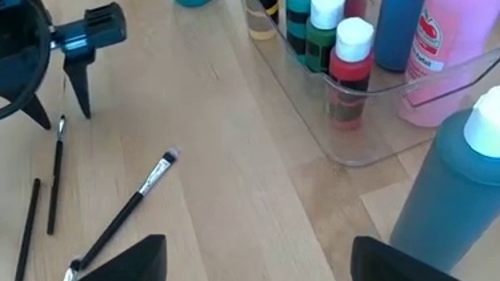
Question: Say someone nudges the small red paint bottle at pixel column 351, row 61 straight away from the middle of the picture. Would it slide left or right?
1: left
2: right
Answer: 2

Question: Dragging the small red paint bottle at pixel column 351, row 61 to the right in the image: toward the centre or away from the centre?
1: toward the centre
2: away from the centre
Answer: 2

